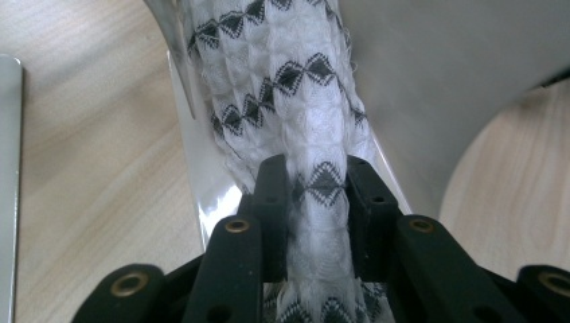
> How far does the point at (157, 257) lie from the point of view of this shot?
It's about 4.1 in away.
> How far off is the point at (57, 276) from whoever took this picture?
Close to 3.9 in.
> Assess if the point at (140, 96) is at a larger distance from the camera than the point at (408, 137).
yes
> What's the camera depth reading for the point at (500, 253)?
Roughly 4.7 in from the viewpoint.
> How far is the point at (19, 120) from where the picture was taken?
It's roughly 4.8 in from the lens.
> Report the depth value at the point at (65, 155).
Roughly 4.6 in.
